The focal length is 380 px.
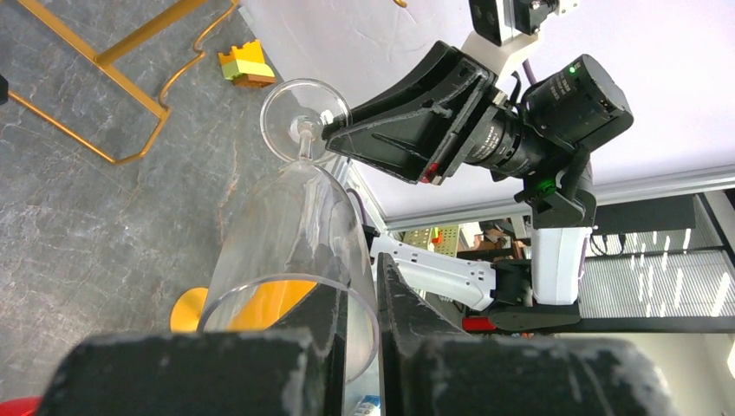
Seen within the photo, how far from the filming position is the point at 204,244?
483 millimetres

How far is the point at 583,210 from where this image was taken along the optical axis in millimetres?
355

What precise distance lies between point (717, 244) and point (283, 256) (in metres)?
5.213

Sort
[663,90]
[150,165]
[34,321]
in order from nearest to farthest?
[34,321] < [150,165] < [663,90]

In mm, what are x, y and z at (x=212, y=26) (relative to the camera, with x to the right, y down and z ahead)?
(-236, -268, 545)

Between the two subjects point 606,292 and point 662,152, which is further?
point 606,292

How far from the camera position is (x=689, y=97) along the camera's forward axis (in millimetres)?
606

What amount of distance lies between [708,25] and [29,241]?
858 millimetres

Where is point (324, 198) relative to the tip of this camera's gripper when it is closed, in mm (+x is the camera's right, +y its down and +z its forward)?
(-18, -23, 1)

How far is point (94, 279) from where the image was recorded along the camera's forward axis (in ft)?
1.201

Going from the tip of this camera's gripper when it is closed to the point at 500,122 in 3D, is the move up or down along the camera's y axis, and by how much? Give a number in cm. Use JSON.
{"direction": "up", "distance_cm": 8.9}

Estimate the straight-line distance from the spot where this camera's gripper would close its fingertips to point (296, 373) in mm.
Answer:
117

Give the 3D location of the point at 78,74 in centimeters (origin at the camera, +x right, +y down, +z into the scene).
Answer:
(-30.2, -13.7, 37.9)

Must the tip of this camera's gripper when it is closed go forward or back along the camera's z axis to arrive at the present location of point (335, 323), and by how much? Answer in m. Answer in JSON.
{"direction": "back", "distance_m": 0.072}

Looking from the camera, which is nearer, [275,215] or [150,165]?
[275,215]

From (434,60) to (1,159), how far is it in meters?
0.374

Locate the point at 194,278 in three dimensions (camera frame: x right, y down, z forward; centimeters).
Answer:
(-22.3, 8.6, 46.4)

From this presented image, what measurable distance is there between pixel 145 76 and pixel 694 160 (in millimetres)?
902

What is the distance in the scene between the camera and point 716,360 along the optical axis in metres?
3.524

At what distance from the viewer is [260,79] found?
0.586m

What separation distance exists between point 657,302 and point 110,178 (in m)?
4.865

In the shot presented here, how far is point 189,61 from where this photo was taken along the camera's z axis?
50.2 centimetres

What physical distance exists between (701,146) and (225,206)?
0.812 m

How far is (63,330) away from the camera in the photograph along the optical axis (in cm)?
33.7

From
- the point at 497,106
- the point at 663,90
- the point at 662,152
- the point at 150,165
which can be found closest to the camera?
the point at 497,106

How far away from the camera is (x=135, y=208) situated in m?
0.411

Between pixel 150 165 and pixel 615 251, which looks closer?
pixel 150 165
